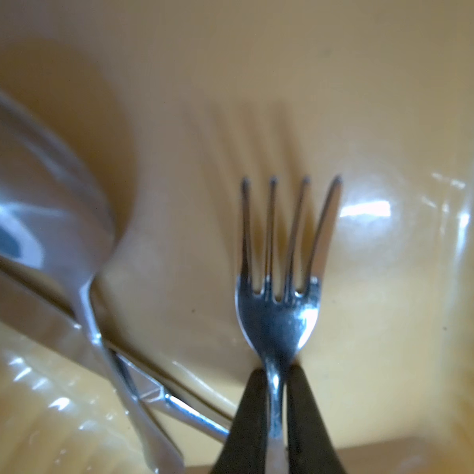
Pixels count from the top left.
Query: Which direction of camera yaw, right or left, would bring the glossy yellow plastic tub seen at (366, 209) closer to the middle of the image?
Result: right
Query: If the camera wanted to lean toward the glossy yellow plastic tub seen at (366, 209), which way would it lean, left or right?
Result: right
